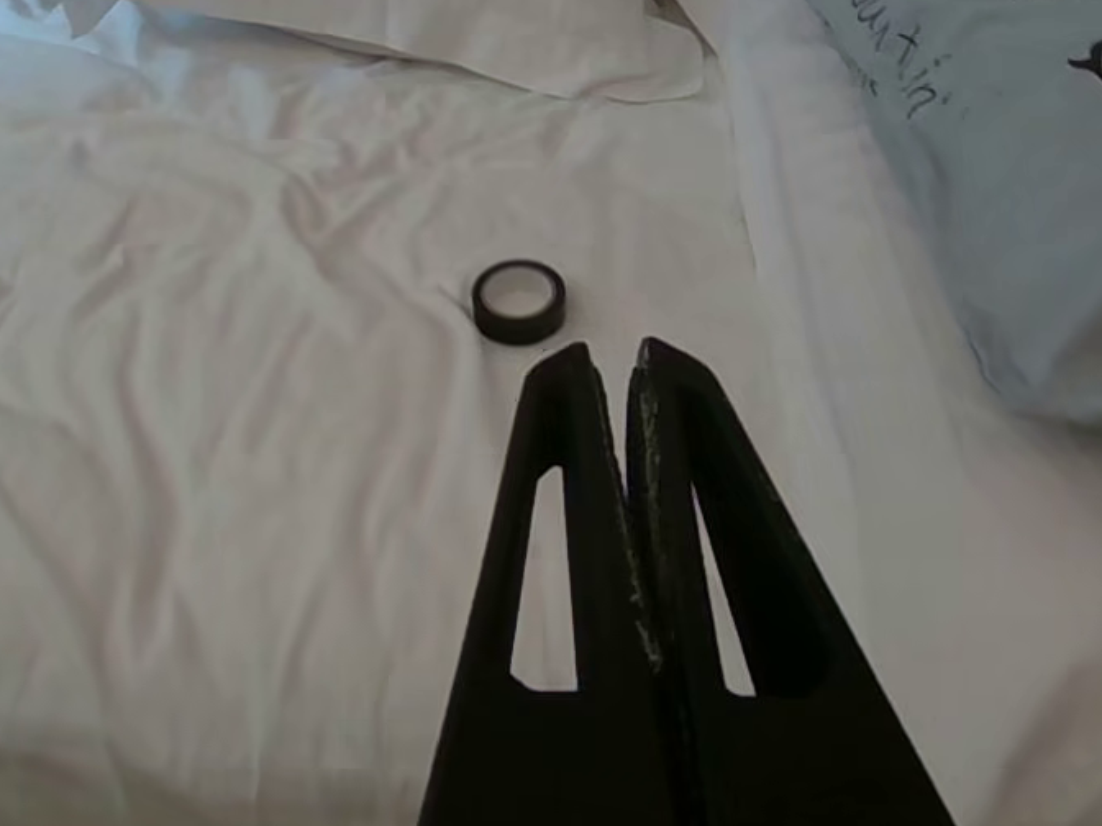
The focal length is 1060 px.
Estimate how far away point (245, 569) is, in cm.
48.5
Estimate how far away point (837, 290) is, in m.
0.563
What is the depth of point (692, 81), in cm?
84.8
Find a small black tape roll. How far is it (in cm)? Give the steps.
Pixel: (523, 326)
Endpoints: (473, 303), (566, 303)
Apparent size = 566 − 473 = 93 px
True size ≈ 5.5 cm
Depth = focal length × true size ÷ apparent size = 1060 × 5.5 ÷ 93 = 62.7 cm
